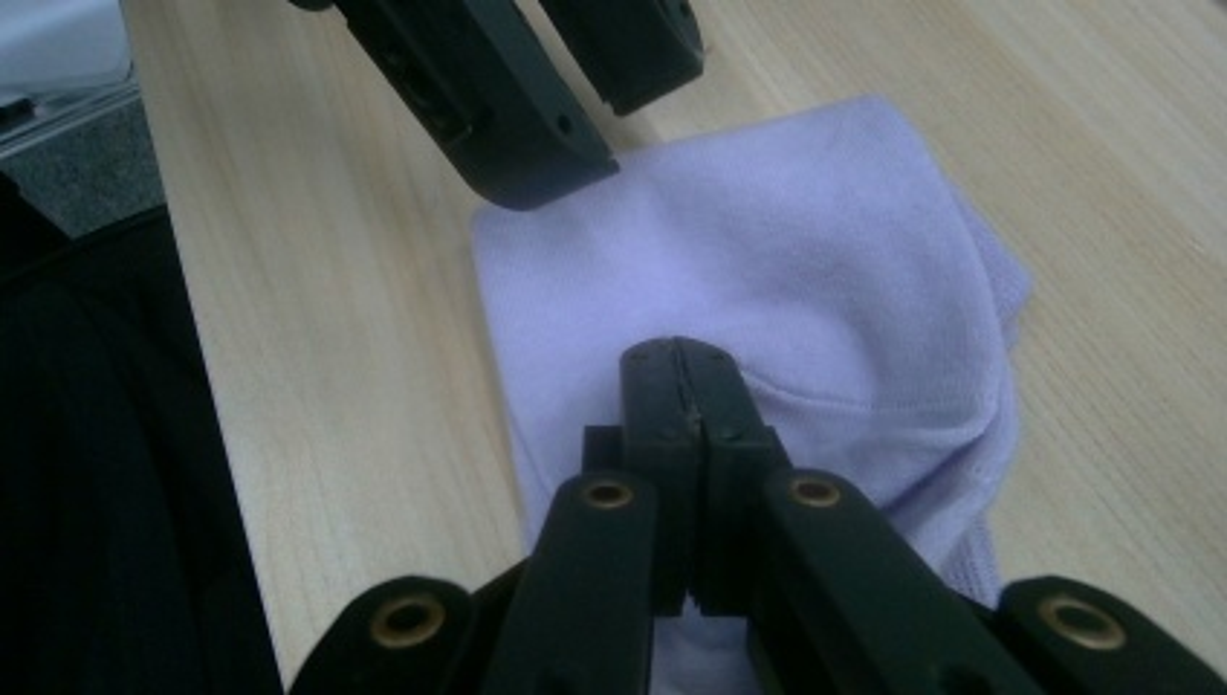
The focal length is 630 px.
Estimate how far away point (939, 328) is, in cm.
9.2
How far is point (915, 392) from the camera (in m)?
0.091
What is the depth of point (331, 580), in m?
0.115
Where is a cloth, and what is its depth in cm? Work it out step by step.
Position in the image: (782, 238)
Endpoints: (481, 289), (1006, 359)
Size in the image = √((1006 - 481)² + (359 - 289)²) = 530 px
Actual size ≈ 9.1 cm
Distance = focal length · actual size / size in the image = 630 · 9.1 / 530 = 10.8 cm
